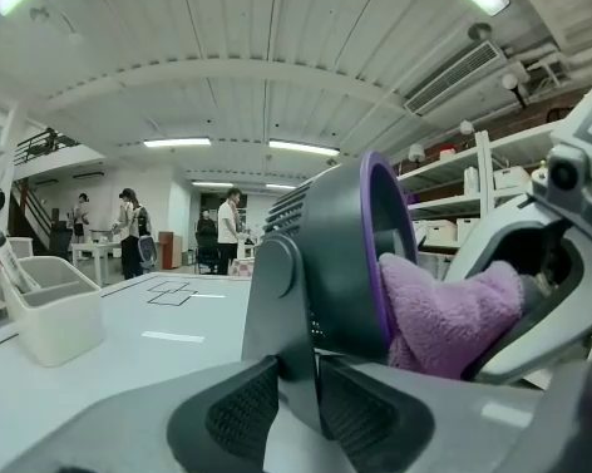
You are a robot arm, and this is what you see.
Query: What's the spatial distance between the cloth seen at (450,318) and the surface at (454,149)? Tell me briefly.
Result: Estimated: 251 cm.
Query: What's the camera's distance to the cloth seen at (450,318)? Tell me briefly.
Result: 7 cm or so.
Query: What's the distance from my viewpoint to the surface at (454,149)? Tell me briefly.
Result: Estimated at 166 cm.
